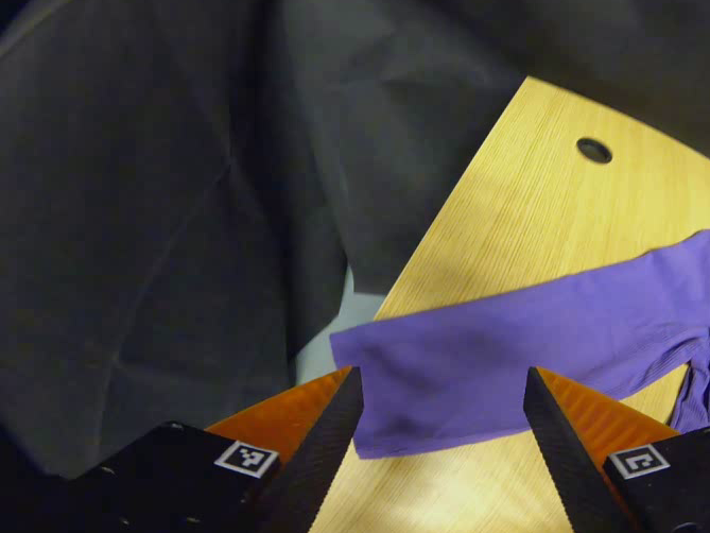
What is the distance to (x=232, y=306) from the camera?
0.573 metres

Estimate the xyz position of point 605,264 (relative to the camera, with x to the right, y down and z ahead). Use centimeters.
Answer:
(26.0, 0.3, 28.6)

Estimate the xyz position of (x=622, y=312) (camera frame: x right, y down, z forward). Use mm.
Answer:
(259, 60, 257)

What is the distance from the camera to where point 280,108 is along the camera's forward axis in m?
0.580

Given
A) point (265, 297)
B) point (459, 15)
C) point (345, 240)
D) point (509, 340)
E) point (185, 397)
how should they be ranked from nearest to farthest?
1. point (509, 340)
2. point (459, 15)
3. point (185, 397)
4. point (265, 297)
5. point (345, 240)

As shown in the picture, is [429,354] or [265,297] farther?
[265,297]

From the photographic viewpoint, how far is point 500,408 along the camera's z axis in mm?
233

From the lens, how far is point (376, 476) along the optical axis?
22.0 cm

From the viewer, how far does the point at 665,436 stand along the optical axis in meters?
0.058

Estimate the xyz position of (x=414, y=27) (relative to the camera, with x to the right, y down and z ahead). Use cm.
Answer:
(6.7, -43.7, 41.6)

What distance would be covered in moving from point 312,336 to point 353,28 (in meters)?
0.921

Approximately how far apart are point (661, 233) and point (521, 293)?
231 mm

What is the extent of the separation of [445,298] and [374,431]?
14.7 cm

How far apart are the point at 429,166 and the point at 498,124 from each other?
0.965ft

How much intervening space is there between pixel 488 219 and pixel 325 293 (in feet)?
2.371

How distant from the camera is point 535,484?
192 mm

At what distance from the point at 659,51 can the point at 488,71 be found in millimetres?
293

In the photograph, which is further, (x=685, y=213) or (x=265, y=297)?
(x=265, y=297)

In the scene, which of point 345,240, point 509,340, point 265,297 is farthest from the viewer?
point 345,240

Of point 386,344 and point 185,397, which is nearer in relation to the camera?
point 386,344

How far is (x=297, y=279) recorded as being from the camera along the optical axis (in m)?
0.863

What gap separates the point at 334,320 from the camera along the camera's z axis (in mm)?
1117

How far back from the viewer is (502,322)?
272mm
